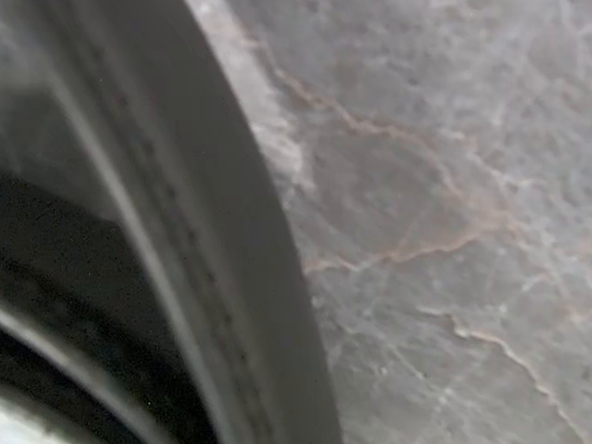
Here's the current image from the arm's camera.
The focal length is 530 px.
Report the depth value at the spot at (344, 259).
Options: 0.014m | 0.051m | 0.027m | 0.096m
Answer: 0.096m
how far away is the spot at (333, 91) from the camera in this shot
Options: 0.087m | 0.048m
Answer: 0.087m
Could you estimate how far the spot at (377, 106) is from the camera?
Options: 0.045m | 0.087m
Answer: 0.087m
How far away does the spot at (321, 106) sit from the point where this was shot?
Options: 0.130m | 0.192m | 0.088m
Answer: 0.088m
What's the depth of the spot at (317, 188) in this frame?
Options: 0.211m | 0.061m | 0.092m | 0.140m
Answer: 0.092m
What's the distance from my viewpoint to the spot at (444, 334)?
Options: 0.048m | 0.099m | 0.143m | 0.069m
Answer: 0.099m
